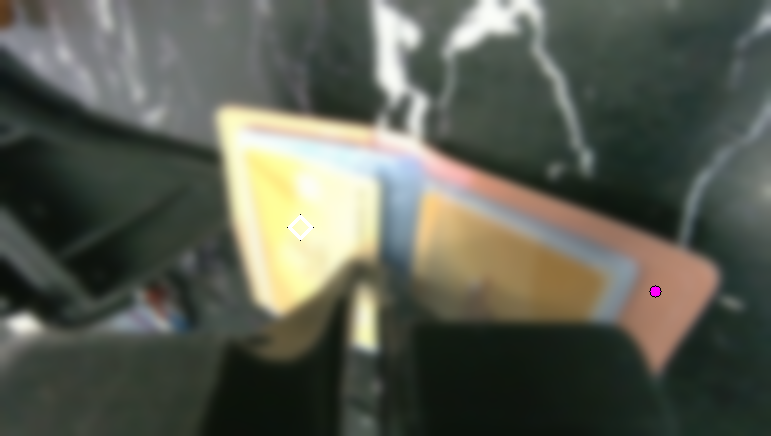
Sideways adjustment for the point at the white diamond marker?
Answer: Close to 2.6 centimetres left.
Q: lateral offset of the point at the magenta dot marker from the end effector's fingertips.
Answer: Probably 7.3 centimetres right.
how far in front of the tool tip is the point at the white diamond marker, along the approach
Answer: Close to 1.7 centimetres.
